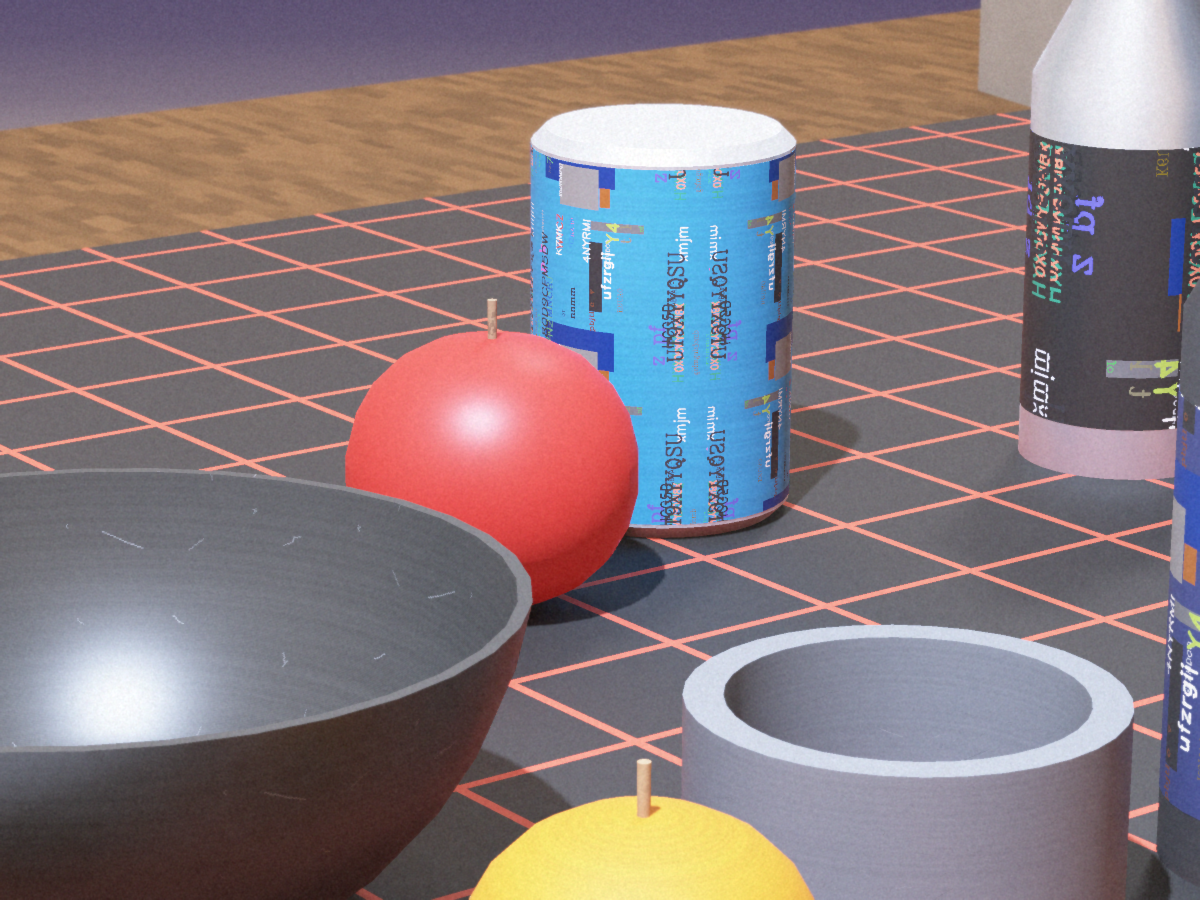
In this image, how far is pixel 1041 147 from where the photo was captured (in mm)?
1078

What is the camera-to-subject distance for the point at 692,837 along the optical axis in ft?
2.13

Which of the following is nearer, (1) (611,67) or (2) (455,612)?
(2) (455,612)

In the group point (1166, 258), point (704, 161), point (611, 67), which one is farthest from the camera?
point (611, 67)

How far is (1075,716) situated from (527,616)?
12.0cm

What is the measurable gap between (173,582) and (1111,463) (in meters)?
0.35

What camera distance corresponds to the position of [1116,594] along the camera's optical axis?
982 mm

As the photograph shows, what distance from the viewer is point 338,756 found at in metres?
0.69

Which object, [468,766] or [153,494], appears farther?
[153,494]

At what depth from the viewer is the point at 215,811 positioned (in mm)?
681

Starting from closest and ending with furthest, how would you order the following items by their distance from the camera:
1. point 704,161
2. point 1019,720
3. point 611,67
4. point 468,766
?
point 468,766 < point 1019,720 < point 704,161 < point 611,67

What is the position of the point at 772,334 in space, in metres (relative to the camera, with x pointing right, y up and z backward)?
(0.048, 0.032, -1.025)

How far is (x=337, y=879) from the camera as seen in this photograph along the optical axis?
717 millimetres

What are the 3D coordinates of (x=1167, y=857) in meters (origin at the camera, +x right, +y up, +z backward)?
(0.123, -0.088, -0.799)

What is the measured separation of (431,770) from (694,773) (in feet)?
0.20

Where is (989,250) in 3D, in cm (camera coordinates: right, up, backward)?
(14.5, 7.4, -137.8)

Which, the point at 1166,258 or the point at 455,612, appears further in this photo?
the point at 1166,258

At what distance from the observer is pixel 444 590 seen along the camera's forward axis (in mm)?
803

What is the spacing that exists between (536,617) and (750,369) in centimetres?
10.6

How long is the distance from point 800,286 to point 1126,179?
0.890 ft

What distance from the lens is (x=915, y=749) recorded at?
80.5 cm

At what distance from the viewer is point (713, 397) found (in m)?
1.02

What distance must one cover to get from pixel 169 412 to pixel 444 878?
0.39 metres
